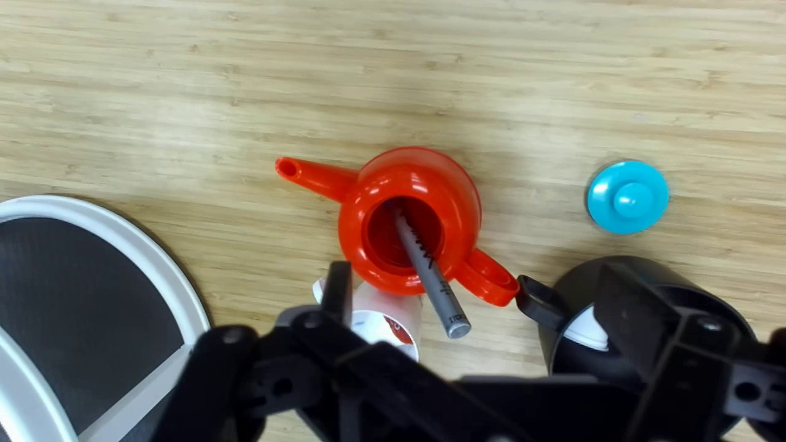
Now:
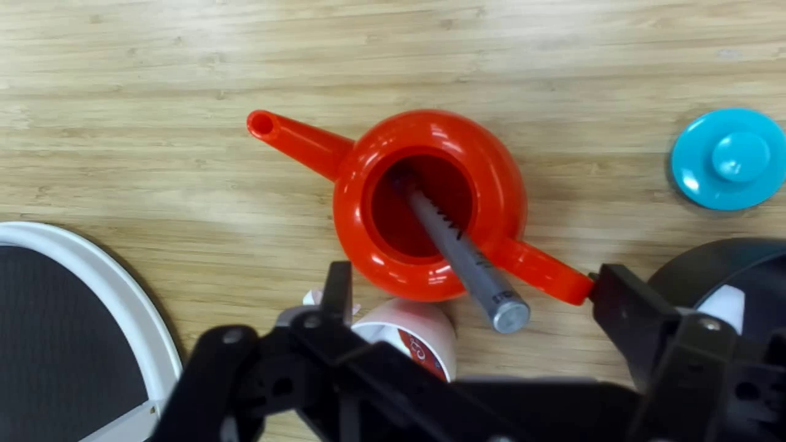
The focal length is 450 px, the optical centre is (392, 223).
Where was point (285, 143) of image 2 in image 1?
[304, 181]
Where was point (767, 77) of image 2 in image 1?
[664, 137]
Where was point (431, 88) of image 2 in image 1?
[414, 117]
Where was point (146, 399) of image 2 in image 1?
[182, 343]
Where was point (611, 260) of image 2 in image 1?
[539, 259]
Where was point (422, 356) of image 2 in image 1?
[398, 329]
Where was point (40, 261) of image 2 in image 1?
[78, 232]
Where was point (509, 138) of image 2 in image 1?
[473, 163]
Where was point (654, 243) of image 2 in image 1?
[569, 250]
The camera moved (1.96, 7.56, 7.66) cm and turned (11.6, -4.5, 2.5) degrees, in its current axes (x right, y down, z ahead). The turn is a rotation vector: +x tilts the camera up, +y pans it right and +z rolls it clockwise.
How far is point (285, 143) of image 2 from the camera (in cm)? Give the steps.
Match in image 1: (304, 181)
Lens distortion: small
Corrected for the turn = (304, 181) rotated by (-11.6, 4.5, -2.5) degrees = (340, 275)
Parallax in y = 275 - 143 = 132 px
Pixels from centre = 275 - 223 = 52 px
Depth = (focal length * move down - pixels from centre * move ahead) / parallax = (450 * 7.56 - 52 * 7.66) / 132 = (3402 - 398.32) / 132 = 3003.68 / 132 = 22.8 cm
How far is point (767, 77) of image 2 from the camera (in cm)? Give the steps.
Match in image 1: (664, 137)
Lens distortion: small
Corrected for the turn = (664, 137) rotated by (-11.6, 4.5, -2.5) degrees = (706, 214)
Parallax in y = 214 - 77 = 137 px
Pixels from centre = 214 - 223 = -9 px
Depth = (focal length * move down - pixels from centre * move ahead) / parallax = (450 * 7.56 - (-9) * 7.66) / 137 = (3402 - (-68.94)) / 137 = 3470.94 / 137 = 25.3 cm
